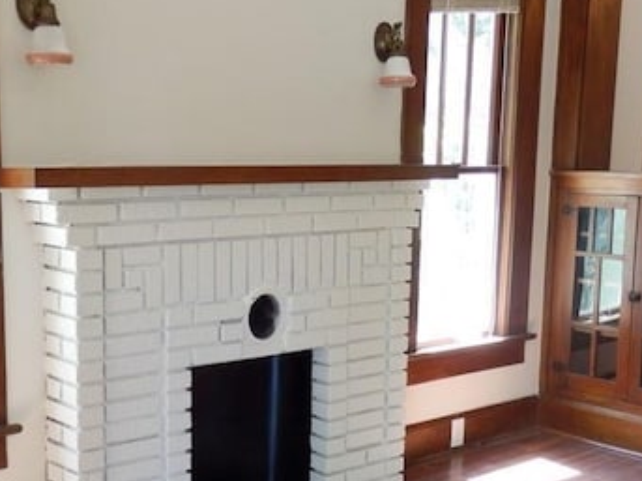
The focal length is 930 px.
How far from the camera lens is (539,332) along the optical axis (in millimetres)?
5092

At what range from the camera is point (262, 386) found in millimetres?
3737

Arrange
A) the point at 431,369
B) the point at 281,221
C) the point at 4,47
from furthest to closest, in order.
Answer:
the point at 431,369
the point at 281,221
the point at 4,47

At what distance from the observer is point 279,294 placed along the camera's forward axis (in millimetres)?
3562

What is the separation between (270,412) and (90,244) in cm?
118

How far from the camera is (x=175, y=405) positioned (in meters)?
3.26

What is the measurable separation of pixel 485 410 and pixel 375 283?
1.31 m

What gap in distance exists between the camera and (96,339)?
3.04 metres

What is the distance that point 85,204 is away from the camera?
9.68 ft

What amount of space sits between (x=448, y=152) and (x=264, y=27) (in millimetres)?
1316

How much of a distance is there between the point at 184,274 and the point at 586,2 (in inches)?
109

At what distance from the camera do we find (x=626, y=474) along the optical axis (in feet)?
14.5

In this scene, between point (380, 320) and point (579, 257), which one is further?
point (579, 257)

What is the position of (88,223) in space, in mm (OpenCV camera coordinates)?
(-749, -55, 2973)

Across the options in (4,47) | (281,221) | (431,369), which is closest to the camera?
(4,47)

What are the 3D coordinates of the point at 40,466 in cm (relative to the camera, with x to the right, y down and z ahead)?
(-98, 79, 318)

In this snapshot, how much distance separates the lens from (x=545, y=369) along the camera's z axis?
5092 mm

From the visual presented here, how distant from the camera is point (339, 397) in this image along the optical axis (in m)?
3.81

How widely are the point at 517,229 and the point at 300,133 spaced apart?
1.53 meters

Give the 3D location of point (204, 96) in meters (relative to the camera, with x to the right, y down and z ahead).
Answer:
(-0.44, -0.54, 3.51)

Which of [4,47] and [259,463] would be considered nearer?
[4,47]

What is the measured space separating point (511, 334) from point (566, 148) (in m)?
1.00

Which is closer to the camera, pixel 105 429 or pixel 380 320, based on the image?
pixel 105 429
